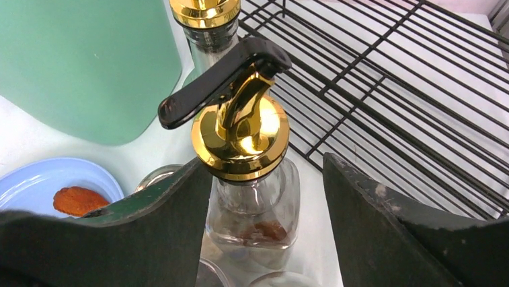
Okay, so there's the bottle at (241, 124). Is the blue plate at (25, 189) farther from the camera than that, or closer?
farther
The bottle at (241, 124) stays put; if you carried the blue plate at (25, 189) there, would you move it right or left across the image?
right
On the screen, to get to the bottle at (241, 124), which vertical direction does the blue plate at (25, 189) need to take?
up
